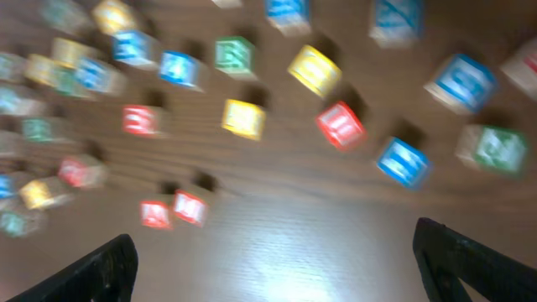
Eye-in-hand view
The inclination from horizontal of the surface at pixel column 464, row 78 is 3°.
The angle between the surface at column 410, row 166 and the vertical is 90°.
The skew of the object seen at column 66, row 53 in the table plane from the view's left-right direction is 15°.
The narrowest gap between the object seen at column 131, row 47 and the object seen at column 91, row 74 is 2.2 cm.
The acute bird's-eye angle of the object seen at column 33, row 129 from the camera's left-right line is 1°.
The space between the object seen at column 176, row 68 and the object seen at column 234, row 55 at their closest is 2.6 cm.
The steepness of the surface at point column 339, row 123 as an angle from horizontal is 1°.
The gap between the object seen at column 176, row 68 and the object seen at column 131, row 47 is 2.6 cm.
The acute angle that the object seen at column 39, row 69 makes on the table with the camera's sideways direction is 11°.
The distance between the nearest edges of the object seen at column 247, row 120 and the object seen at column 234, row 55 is 2.7 cm.
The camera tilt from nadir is 15°.
